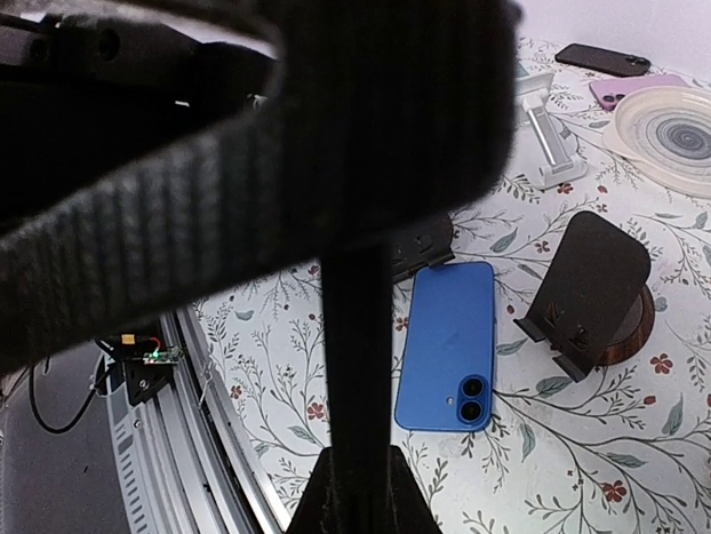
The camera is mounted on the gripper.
Q1. Could you check which is nearer to the camera, the spot at (164,86) or the spot at (621,78)?
A1. The spot at (164,86) is nearer.

Q2. Checking: how far is the spot at (666,225) from my camera right now?
A2. About 26.9 cm from the camera.

Q3. closest to cam between the spot at (103,24) and the spot at (645,409)?
A3. The spot at (103,24) is closest.

Q4. Less than 50 cm between the lens and the spot at (552,309)? Reply YES or NO.
A4. YES

Q5. How far away from the viewer does the spot at (438,496) sit?
A5. Approximately 22.7 cm.

